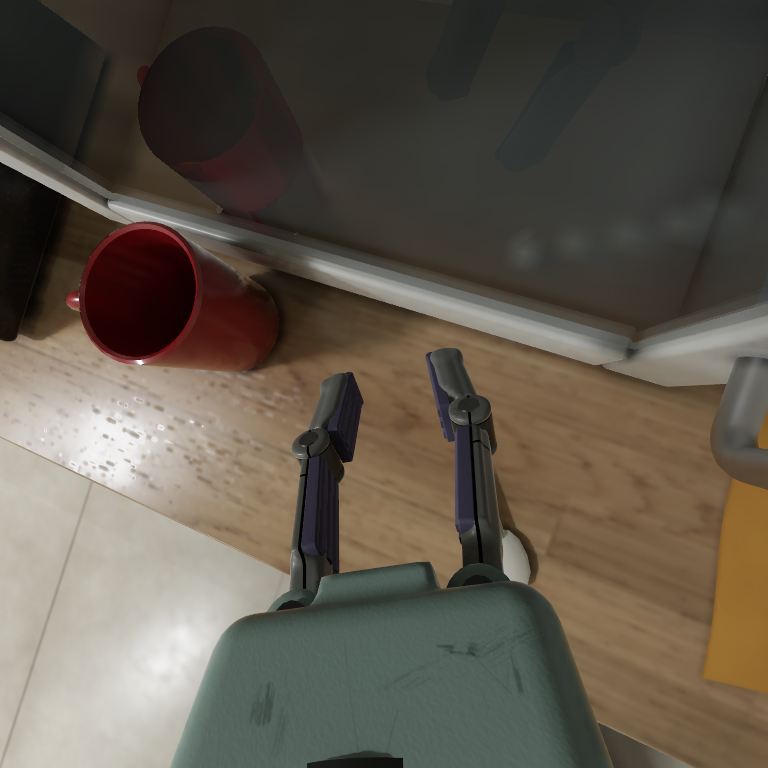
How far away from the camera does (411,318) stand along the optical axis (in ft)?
0.829

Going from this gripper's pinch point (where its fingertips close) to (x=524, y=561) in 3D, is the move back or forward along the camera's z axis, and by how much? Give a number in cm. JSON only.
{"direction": "forward", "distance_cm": 9.7}

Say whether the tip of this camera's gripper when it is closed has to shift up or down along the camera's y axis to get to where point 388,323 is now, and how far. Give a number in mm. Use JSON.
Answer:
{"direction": "up", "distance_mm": 49}

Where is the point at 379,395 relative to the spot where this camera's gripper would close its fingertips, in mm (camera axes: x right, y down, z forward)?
(-7, 2, 125)

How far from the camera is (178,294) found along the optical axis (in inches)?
9.97

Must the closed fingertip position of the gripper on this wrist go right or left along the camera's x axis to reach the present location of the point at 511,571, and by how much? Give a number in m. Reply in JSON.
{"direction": "right", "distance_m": 0.078}

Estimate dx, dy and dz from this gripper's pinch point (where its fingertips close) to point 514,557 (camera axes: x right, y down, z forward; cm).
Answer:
(7.9, 10.4, 9.8)

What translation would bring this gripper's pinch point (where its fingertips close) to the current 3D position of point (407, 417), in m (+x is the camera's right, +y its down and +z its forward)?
(0.013, 0.017, 0.121)

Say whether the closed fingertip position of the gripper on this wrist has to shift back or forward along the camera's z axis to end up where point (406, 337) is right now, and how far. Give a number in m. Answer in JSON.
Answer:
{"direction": "forward", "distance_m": 0.123}

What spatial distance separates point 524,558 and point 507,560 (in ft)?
0.035

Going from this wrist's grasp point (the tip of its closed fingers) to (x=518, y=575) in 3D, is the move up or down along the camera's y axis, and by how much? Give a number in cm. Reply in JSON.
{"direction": "down", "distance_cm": 11.5}

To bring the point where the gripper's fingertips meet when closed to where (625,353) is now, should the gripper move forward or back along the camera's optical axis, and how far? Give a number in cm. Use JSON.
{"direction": "forward", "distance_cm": 5.1}

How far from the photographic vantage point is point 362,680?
46mm

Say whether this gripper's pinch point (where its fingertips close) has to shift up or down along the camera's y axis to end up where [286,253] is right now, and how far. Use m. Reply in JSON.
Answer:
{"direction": "up", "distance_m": 0.084}

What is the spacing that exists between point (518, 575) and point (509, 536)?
2.4 cm

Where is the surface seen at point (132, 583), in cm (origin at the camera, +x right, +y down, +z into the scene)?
(-89.0, 70.6, 126.7)

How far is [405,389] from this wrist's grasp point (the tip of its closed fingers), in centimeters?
12.3

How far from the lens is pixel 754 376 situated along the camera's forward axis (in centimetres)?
12.0

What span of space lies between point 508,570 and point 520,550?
0.049 feet

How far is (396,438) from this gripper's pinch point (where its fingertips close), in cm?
12.6
